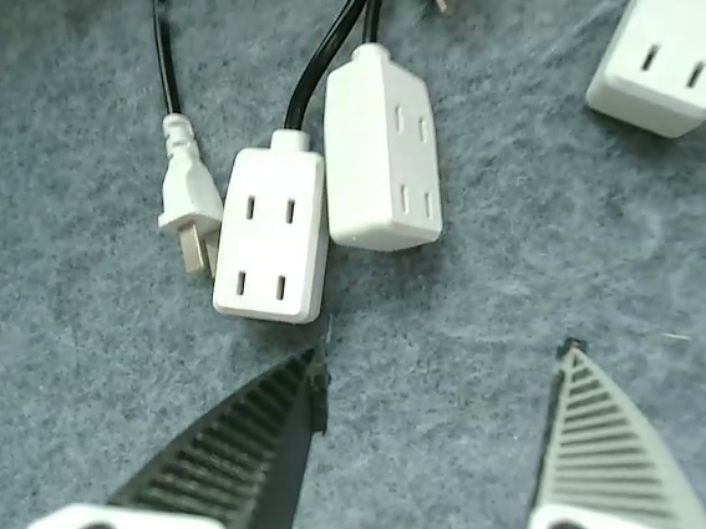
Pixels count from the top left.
Prompt: Find out if the spot at (x=587, y=290) is farther than 80 millimeters from the camera
Response: yes

Prompt: nearer the camera? the spot at (x=36, y=449) or the loose plug at (x=188, y=205)
Response: the loose plug at (x=188, y=205)

Prompt: Could you tell me how far apart the spot at (x=179, y=177) and the spot at (x=664, y=131) really are (millimeters)?
Response: 139 millimeters

Prompt: Tell me the distance between the camera and the spot at (x=498, y=402). I need it in millimeters.
Response: 167 millimeters

Prompt: Estimate the camera's range to the spot at (x=664, y=131). I need it in millimeters.
Response: 156 millimeters

Prompt: How much distance lies between the spot at (x=585, y=13) and the loose plug at (x=188, y=205), point to point (millimeters)?
Response: 129 millimeters

Prompt: Say how far the spot at (x=587, y=290) is from the spot at (x=498, y=402). I need it in millimeters.
Response: 42 millimeters

